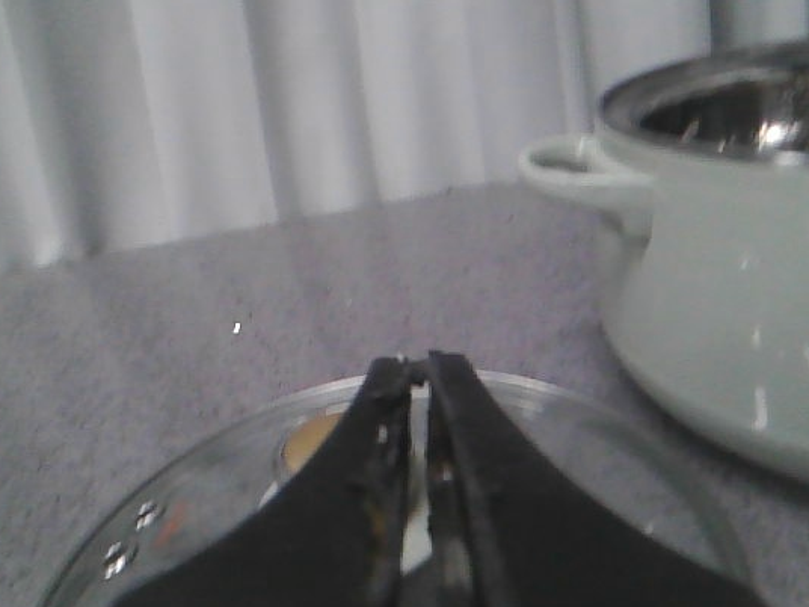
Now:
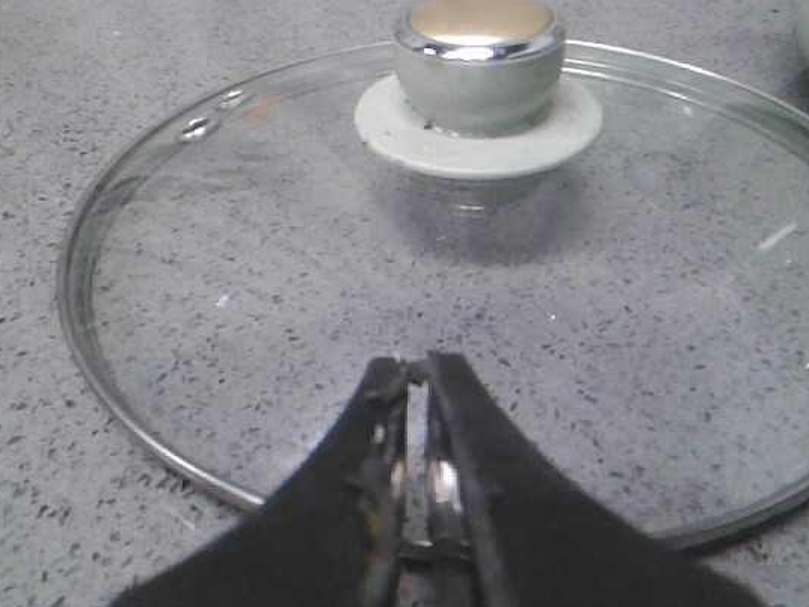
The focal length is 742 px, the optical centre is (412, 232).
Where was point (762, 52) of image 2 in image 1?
[597, 344]
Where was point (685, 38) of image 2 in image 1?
[535, 339]
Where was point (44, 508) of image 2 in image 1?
out of view
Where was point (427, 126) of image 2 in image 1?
hidden
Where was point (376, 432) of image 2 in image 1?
on the gripper
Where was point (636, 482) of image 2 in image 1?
out of view
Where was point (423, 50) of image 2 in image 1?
hidden
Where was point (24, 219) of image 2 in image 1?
out of view
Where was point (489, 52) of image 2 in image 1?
hidden
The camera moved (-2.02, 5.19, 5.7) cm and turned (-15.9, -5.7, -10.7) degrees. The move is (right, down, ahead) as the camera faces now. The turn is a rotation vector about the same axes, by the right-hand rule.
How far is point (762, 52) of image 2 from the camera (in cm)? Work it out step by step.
Match in image 1: (597, 344)
Lens distortion: small
Without the rotation = (597, 344) rotated by (15.9, 5.7, 10.7) degrees = (670, 178)
Shift in y = 178 - 52 = 126 px
Pixels from centre = 178 - 232 = -54 px
Depth = (focal length · move down - pixels from centre · move ahead) / shift = (742 · 5.19 - (-54) · 5.7) / 126 = (3850.98 - (-307.8)) / 126 = 4158.78 / 126 = 33.0 cm
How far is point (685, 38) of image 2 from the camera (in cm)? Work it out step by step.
Match in image 1: (535, 339)
Lens distortion: small
Without the rotation = (535, 339) rotated by (15.9, 5.7, 10.7) degrees = (608, 161)
Shift in y = 161 - 38 = 123 px
Pixels from centre = 161 - 232 = -71 px
Depth = (focal length · move down - pixels from centre · move ahead) / shift = (742 · 5.19 - (-71) · 5.7) / 123 = (3850.98 - (-404.7)) / 123 = 4255.68 / 123 = 34.6 cm
